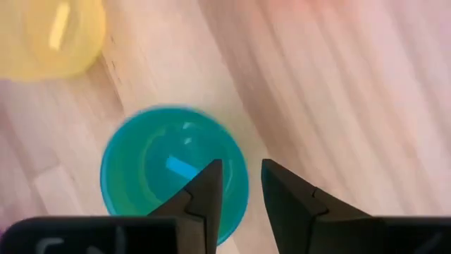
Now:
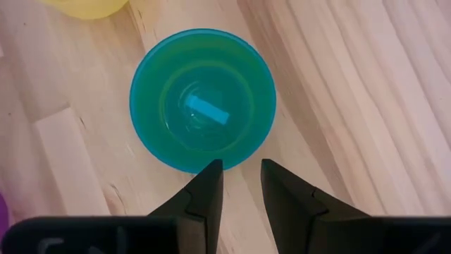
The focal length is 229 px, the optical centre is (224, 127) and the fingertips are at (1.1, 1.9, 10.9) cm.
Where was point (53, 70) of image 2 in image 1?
[41, 129]
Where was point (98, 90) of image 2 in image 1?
[83, 148]
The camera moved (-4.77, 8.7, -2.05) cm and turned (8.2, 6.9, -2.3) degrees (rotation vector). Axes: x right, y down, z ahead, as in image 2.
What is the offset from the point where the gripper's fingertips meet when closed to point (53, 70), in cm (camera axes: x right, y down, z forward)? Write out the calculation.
Match in image 1: (41, 129)
Lens distortion: small
Corrected for the turn = (41, 129) rotated by (-8.2, -6.9, 2.3) degrees = (-12, 155)
Disparity in y = 155 - 70 = 85 px
Pixels from centre = 155 - 127 = 28 px
Depth = (focal length * move down - pixels from centre * move ahead) / disparity = (229 * 8.7 - 28 * (-2.05)) / 85 = (1992.3 - (-57.4)) / 85 = 2049.7 / 85 = 24.1 cm
Right of the camera ≈ -18.3 cm
Down from the camera ≈ -6.1 cm
Offset = (right, down, depth) - fingertips = (-18.3, -6.1, 24.1) - (1.1, 1.9, 10.9) = (-19.4, -8.0, 13.2) cm
Between the fingers? no
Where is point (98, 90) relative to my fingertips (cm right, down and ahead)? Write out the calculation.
Match in image 1: (83, 148)
Lens distortion: small
Corrected for the turn = (83, 148) rotated by (-8.2, -6.9, 2.3) degrees = (36, 178)
Disparity in y = 178 - 90 = 88 px
Pixels from centre = 178 - 127 = 51 px
Depth = (focal length * move down - pixels from centre * move ahead) / disparity = (229 * 8.7 - 51 * (-2.05)) / 88 = (1992.3 - (-104.55)) / 88 = 2096.85 / 88 = 23.8 cm
Right of the camera ≈ -13.2 cm
Down from the camera ≈ -3.9 cm
Offset = (right, down, depth) - fingertips = (-13.2, -3.9, 23.8) - (1.1, 1.9, 10.9) = (-14.3, -5.8, 12.9) cm
Between the fingers? no
